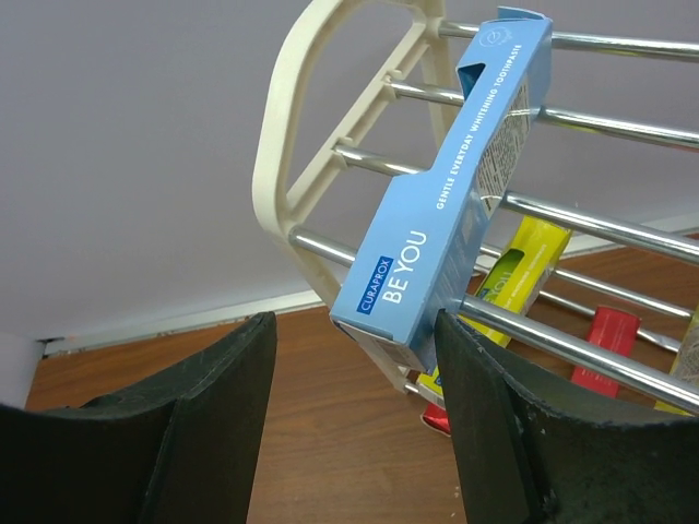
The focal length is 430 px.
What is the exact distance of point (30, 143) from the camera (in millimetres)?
383

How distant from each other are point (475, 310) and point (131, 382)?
2.060 ft

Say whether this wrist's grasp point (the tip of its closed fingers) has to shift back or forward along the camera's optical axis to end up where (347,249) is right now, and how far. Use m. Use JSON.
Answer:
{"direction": "forward", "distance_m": 0.059}

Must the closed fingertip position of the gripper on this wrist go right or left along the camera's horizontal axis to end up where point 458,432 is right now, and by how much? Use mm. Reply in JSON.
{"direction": "right", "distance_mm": 29}

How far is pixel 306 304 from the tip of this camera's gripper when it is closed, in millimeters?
480

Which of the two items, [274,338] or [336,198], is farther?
[336,198]

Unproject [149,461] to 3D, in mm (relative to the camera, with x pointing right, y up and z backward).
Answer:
(-30, -27, -61)

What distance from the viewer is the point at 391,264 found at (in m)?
0.153

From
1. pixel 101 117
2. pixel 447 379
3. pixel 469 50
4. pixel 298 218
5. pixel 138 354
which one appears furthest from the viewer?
pixel 138 354

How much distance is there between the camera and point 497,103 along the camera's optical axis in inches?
6.78

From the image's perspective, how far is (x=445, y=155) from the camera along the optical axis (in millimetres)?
167

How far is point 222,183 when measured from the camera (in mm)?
444

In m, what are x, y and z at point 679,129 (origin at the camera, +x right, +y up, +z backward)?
(0.144, 0.062, -0.190)

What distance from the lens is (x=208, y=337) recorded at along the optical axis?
642 mm

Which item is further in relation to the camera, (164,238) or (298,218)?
(164,238)

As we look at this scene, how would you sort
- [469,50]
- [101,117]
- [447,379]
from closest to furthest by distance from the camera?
[447,379], [469,50], [101,117]

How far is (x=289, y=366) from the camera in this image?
583mm

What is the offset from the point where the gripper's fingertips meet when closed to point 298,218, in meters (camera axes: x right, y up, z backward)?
(-0.031, 0.045, -0.082)

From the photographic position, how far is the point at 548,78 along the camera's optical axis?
8.15 inches

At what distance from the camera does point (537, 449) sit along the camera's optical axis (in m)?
0.067

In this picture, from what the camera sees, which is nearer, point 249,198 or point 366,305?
point 366,305

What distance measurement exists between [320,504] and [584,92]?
1.657 feet

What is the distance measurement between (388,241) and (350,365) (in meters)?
0.424

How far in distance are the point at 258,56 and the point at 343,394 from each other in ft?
1.288

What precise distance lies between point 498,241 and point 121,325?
24.11 inches

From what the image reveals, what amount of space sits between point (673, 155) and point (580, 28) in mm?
217

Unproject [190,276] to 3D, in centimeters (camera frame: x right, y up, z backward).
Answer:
(-23.5, -1.1, -60.0)
